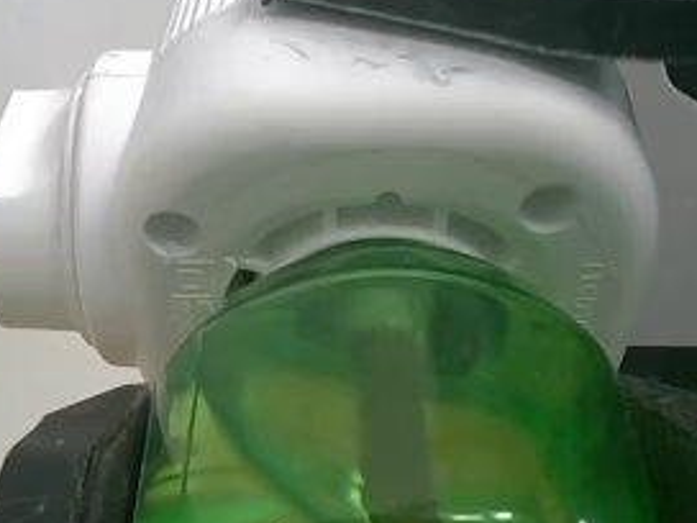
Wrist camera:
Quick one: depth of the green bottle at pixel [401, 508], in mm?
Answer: 68 mm
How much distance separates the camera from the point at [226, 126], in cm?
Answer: 9 cm
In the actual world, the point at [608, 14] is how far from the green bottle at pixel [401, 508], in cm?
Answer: 5 cm
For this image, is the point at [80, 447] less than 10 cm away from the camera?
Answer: yes
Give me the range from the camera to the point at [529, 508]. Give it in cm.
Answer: 7 cm
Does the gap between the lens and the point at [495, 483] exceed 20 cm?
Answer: no
